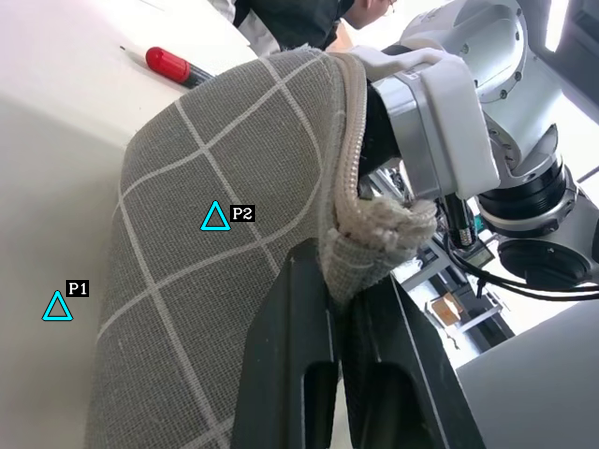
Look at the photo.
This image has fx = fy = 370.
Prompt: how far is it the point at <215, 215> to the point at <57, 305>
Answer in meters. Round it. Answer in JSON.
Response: {"answer_m": 0.06}

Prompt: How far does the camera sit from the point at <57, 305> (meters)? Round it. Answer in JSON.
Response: {"answer_m": 0.12}

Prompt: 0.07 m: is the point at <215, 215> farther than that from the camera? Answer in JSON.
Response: {"answer": true}

